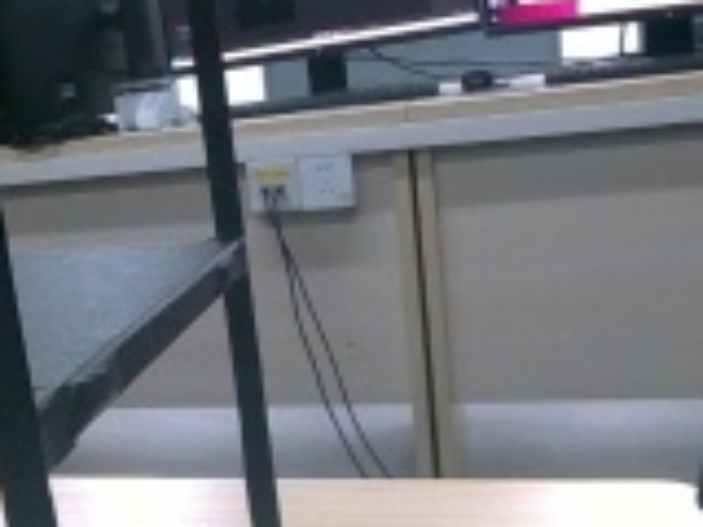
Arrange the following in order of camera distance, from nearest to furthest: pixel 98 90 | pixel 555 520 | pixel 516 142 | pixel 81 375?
pixel 81 375 → pixel 555 520 → pixel 516 142 → pixel 98 90

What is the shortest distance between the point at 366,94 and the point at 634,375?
72.5 cm

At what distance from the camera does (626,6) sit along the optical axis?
1934mm

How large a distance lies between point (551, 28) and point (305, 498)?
1712mm

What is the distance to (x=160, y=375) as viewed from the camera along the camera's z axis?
6.129 ft

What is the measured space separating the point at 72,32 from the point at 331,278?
78.2 centimetres

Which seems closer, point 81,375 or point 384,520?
point 81,375

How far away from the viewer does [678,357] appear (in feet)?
5.75

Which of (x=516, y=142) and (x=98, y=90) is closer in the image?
(x=516, y=142)

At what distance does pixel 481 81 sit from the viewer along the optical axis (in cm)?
191.6

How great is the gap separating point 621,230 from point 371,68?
2.497 ft

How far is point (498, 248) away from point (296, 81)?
71.3 cm

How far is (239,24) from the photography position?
6.791 feet

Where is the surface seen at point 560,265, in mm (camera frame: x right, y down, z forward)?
(351, 4, 1750)

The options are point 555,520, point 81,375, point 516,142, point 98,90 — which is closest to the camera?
point 81,375

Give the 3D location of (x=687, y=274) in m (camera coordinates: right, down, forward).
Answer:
(0.550, 0.019, 1.722)

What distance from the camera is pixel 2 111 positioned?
1.81 meters

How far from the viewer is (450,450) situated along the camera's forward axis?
182.7cm

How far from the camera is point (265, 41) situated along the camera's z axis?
207.3 cm

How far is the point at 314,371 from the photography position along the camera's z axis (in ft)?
6.02

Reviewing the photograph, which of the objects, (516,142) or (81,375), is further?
(516,142)

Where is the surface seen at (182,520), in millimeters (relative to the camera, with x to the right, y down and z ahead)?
(-73, 110, 403)

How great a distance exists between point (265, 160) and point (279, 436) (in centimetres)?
54.3
